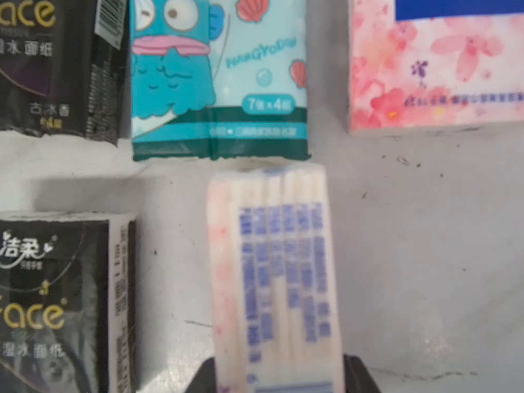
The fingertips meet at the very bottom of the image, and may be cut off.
My fingers need to get to the pink pack seen at (272, 268). Left or right, up or down, forward or back, by how much each? In millimeters, please. No need to be exact.
3 mm to the left, 42 mm up, 8 mm back

L/R offset to the teal pack seen at (223, 25) from the tips? In millimeters, please. No need to be exact.
17 mm to the left

In gripper-forward terms, how far away is the teal pack seen at (223, 25) from the tips? In millimeters, please. No need to be exact.
approx. 39 mm

